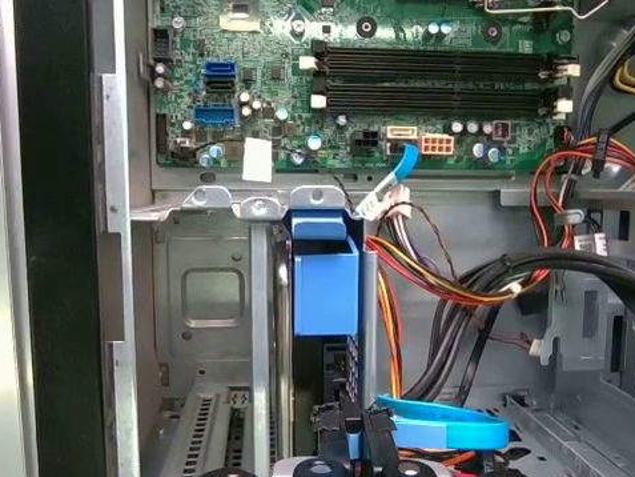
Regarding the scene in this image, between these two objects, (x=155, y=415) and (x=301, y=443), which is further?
(x=155, y=415)

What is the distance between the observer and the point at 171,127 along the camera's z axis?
304 millimetres

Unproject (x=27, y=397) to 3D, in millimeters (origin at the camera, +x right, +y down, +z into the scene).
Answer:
(-184, 101, 328)

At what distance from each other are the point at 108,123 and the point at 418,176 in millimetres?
220

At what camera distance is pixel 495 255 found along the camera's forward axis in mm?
345

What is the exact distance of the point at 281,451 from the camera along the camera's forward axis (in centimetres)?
18.4

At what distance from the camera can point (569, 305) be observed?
29.4cm

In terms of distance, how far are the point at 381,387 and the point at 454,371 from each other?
50 mm

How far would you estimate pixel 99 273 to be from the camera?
0.150 meters

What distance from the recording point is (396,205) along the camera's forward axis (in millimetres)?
307

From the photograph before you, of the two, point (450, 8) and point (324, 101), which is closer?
point (324, 101)

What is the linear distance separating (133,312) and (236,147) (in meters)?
0.163

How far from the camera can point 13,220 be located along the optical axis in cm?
31.6

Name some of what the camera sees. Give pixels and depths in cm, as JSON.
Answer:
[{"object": "disk", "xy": [326, 292], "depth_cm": 17.5}]

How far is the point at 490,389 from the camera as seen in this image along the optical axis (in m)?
0.354

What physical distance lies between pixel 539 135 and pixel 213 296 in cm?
22.8

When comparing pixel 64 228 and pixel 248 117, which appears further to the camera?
pixel 248 117

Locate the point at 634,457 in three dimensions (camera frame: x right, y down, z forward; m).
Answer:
(0.166, 0.115, 0.274)
